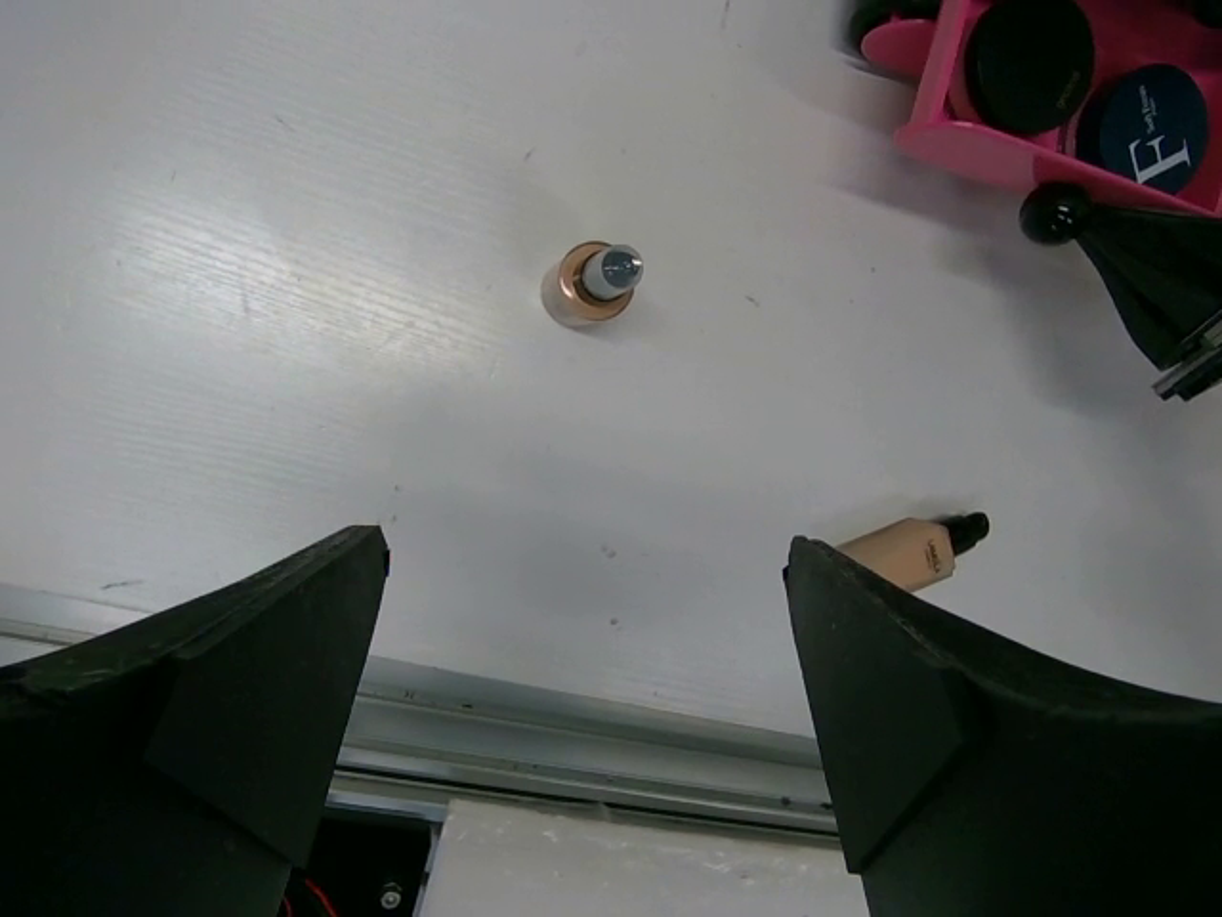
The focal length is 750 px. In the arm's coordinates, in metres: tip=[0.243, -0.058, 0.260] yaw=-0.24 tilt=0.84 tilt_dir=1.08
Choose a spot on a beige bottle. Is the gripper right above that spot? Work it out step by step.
Beige bottle: at (913, 553)
Spot straight below the gripper: (474, 460)
Gap right in the picture ≈ 0.244 m
Gap up in the picture ≈ -0.055 m
Picture right, in the arm's axes = (cos(yaw), sin(yaw)) = (cos(-0.24), sin(-0.24)) = (0.971, -0.238)
Picture up, in the arm's axes = (-sin(yaw), cos(yaw)) = (0.238, 0.971)
Move = gap right * picture right + gap up * picture up = 0.244 * (0.971, -0.238) + (-0.055) * (0.238, 0.971) = (0.224, -0.111) m
Goal = tip + move = (0.243, -0.058) + (0.224, -0.111) = (0.467, -0.169) m
Distance to move = sqrt(0.224^2 + (-0.111)^2) = 0.250 m
Lined up (within 0.02 m)? 0.250 >= 0.02, so no
